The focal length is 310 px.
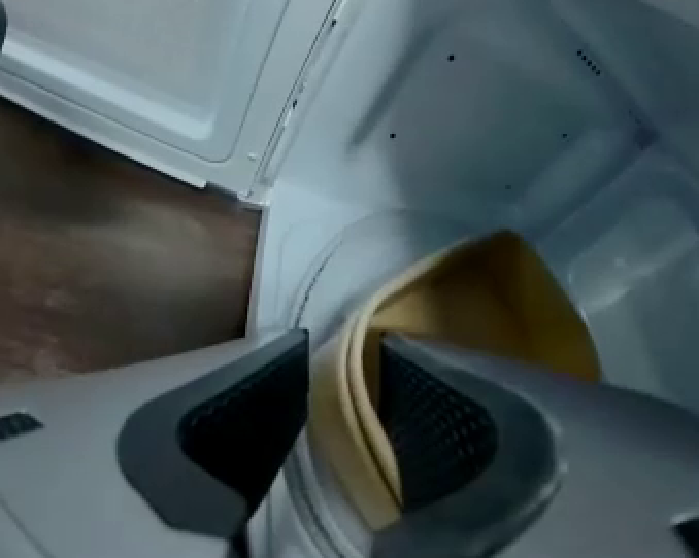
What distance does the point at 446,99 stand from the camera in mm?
160

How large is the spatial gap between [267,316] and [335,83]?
0.408ft

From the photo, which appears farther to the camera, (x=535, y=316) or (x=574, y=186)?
(x=574, y=186)

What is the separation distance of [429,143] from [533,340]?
0.151m

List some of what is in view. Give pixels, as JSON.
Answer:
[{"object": "yellow container", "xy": [491, 303]}]

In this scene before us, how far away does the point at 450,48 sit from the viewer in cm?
12.7

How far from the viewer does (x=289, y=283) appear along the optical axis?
173 millimetres

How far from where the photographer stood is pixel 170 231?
0.636 feet

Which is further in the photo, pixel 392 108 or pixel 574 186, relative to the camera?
pixel 574 186

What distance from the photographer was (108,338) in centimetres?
15.2

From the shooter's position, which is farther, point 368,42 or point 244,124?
point 244,124

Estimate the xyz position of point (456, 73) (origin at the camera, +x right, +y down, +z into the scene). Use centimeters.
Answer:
(6.2, -11.2, 14.3)

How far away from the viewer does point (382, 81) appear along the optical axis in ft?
0.451

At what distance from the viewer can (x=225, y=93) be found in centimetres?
15.0

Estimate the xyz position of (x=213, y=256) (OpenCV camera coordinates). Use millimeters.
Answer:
(-91, -12, 203)

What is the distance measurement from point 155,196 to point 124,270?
0.060 metres

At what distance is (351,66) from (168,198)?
159 millimetres

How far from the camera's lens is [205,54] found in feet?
0.442
